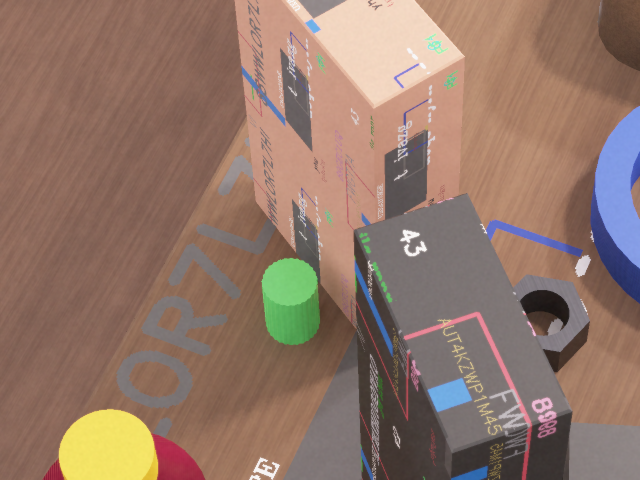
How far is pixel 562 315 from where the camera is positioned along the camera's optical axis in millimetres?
840

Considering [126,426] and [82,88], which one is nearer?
[126,426]

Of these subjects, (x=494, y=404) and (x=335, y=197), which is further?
(x=335, y=197)

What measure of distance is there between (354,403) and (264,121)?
11.6 centimetres

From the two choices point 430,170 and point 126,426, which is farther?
point 430,170

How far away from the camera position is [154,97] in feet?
5.881

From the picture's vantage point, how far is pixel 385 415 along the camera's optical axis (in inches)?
27.96

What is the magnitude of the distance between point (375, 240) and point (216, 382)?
197 mm

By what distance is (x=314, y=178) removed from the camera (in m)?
0.790

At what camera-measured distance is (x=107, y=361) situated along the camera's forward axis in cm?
165.9

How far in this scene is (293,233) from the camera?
853mm

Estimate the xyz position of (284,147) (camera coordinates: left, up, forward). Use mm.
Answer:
(13, 35, 803)

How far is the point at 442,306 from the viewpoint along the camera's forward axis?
64.2 centimetres

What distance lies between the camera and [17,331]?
1.676m

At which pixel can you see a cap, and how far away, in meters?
(291, 301), 0.816 meters

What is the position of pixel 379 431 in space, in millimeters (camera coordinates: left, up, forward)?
(-21, -66, 733)

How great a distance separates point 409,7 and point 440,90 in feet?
0.100

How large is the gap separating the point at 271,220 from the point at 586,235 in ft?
0.425
